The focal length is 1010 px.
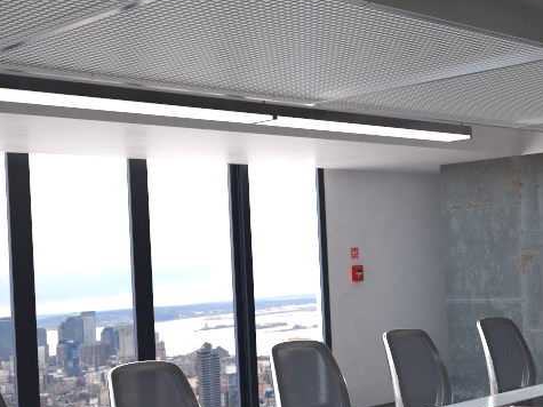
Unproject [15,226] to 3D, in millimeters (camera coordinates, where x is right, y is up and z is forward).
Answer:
(-2016, -191, 8223)

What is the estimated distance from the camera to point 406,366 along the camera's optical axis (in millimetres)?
5840

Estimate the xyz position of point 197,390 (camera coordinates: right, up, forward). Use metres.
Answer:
(-0.68, -1.72, 9.34)

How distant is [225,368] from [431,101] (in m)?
5.43

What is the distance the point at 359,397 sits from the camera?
10692 millimetres

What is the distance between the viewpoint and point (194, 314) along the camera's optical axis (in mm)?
9395

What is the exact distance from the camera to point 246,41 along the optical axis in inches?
131

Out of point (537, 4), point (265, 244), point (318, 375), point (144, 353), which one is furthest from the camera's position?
point (265, 244)

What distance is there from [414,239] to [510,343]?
4930 mm

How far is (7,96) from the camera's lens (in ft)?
16.4

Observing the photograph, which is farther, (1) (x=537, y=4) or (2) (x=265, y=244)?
(2) (x=265, y=244)

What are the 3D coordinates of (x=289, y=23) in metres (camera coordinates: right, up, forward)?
(0.06, 0.54, 3.09)

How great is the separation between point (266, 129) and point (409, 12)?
461 cm

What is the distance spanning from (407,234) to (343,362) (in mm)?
1770

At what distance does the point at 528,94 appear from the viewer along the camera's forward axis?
15.1 feet

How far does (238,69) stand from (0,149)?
4.43 m

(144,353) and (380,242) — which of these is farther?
(380,242)

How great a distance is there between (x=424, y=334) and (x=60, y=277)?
3.57m

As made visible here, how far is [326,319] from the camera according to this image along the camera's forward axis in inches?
412

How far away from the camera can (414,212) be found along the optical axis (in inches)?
455

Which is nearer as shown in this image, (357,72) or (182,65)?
(182,65)

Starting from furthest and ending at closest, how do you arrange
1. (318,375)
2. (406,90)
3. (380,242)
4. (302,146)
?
(380,242)
(302,146)
(318,375)
(406,90)

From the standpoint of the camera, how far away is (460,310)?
10.3 m
